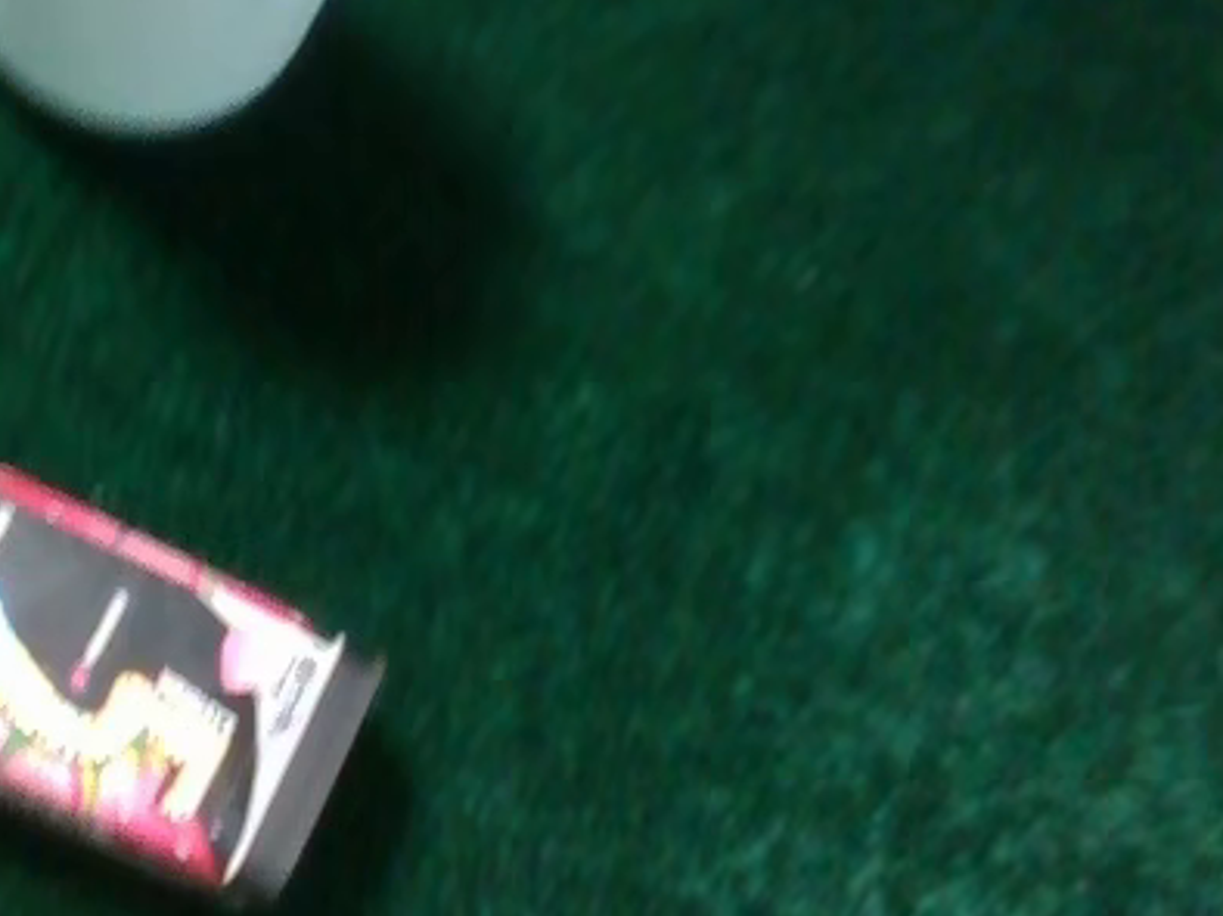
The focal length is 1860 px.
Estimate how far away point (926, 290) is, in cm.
40.2
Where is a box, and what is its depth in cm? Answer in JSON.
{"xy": [100, 675], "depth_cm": 28.2}
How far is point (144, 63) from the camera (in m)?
0.320
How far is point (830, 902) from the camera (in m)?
0.352
